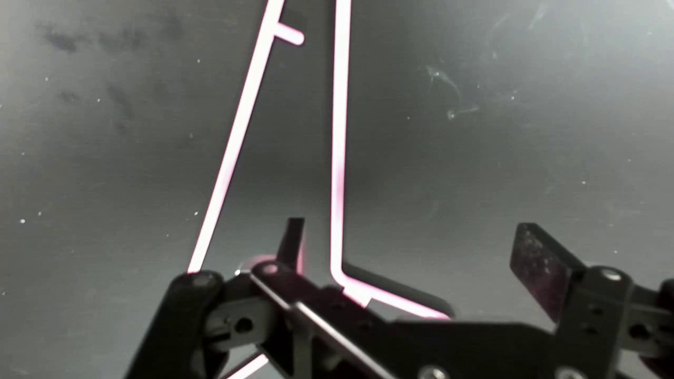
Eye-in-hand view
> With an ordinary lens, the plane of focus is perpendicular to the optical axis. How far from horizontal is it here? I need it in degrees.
26 deg.
